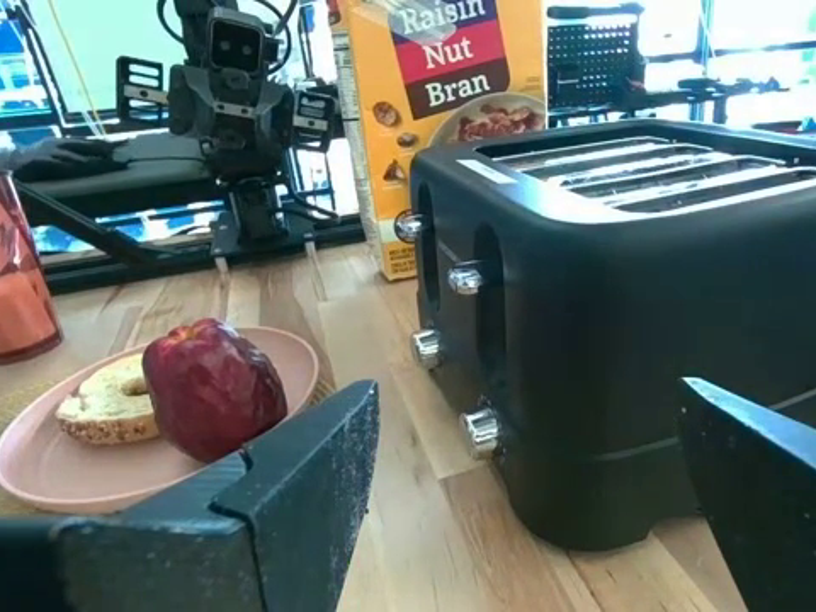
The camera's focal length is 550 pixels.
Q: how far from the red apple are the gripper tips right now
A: around 25.6 centimetres
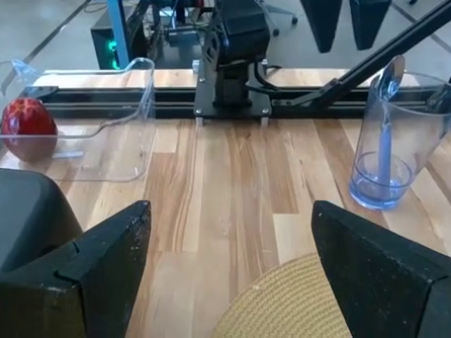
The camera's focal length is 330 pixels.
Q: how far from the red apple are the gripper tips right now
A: around 42.3 centimetres
